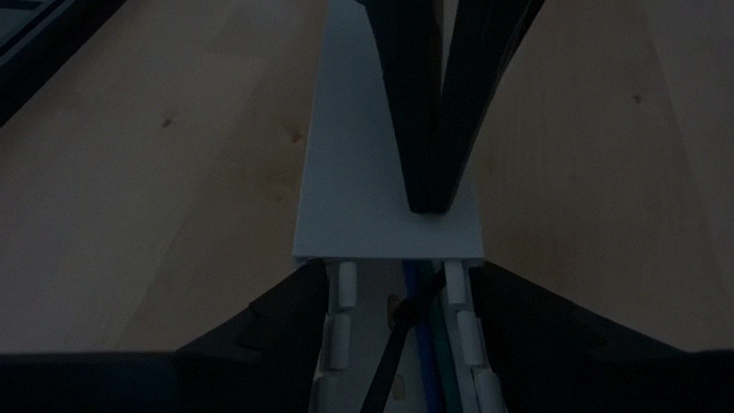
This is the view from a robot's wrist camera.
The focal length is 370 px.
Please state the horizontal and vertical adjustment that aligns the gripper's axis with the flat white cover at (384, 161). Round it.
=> left 0 inches, up 1 inch
